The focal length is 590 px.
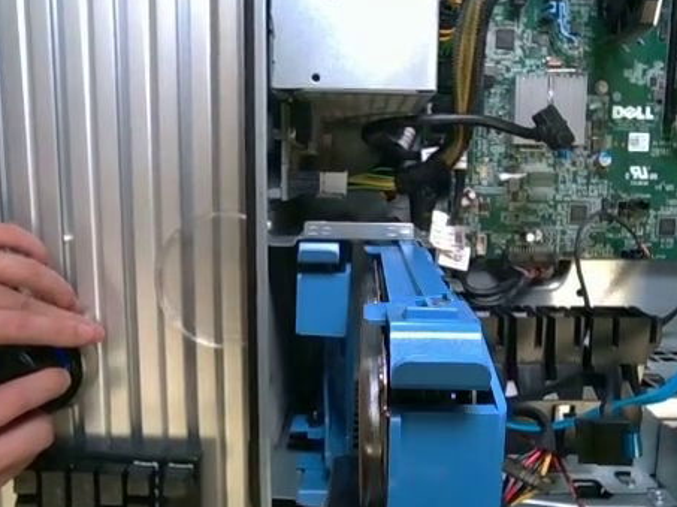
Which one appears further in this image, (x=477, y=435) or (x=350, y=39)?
(x=350, y=39)

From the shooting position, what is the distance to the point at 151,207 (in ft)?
1.336

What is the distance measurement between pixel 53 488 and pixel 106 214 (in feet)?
0.611

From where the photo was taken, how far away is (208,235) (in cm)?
40.7

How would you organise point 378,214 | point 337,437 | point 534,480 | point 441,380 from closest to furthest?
point 441,380, point 534,480, point 337,437, point 378,214

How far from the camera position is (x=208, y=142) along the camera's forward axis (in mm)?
400

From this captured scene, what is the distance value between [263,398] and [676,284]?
11.98 inches

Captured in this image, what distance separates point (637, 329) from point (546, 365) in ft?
0.170

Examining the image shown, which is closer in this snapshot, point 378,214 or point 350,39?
point 350,39

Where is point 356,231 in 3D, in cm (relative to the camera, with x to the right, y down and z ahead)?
(0.7, -0.9, 24.0)

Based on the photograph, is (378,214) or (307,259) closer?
(307,259)

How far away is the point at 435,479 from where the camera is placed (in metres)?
0.094

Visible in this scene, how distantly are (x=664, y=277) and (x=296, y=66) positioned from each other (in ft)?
0.994

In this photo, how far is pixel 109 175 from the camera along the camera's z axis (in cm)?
40.6

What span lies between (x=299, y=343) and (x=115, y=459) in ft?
0.650

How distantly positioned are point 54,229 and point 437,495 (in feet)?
1.261

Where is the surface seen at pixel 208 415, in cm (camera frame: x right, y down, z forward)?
(-9.2, 11.5, 42.3)

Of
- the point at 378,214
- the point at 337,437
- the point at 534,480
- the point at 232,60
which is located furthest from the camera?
the point at 232,60

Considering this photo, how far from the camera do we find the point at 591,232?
37.3cm

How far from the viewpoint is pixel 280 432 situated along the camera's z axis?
11.86 inches

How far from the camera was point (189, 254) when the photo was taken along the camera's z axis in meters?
0.410

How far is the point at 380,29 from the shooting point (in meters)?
0.219

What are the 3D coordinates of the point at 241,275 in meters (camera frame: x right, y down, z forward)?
(-0.066, 0.015, 0.409)
